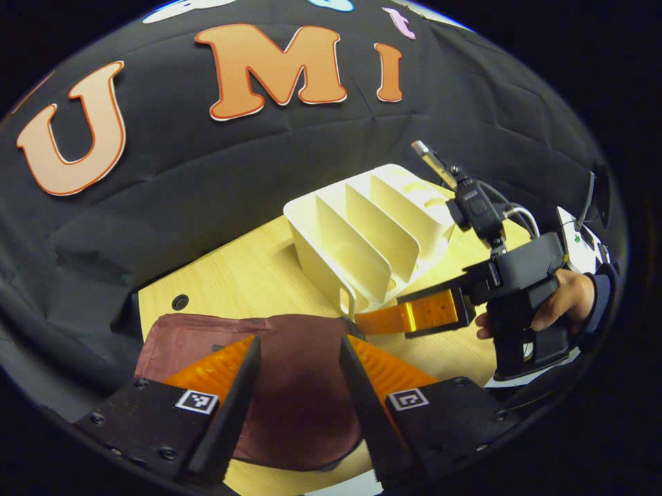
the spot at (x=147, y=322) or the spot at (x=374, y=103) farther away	the spot at (x=374, y=103)
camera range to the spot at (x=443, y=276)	49.5 centimeters
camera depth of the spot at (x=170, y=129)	28.1 centimeters
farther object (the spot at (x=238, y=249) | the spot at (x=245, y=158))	the spot at (x=238, y=249)
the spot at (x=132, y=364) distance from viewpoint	32.5 centimeters
